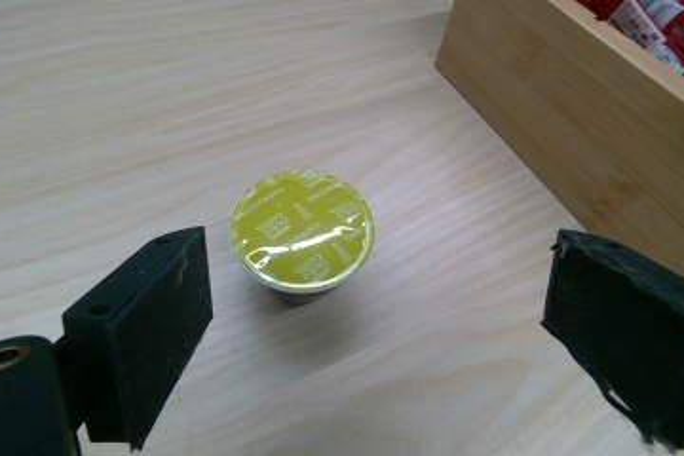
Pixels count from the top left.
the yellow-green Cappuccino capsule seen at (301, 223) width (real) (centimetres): 5.1
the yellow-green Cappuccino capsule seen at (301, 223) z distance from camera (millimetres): 153
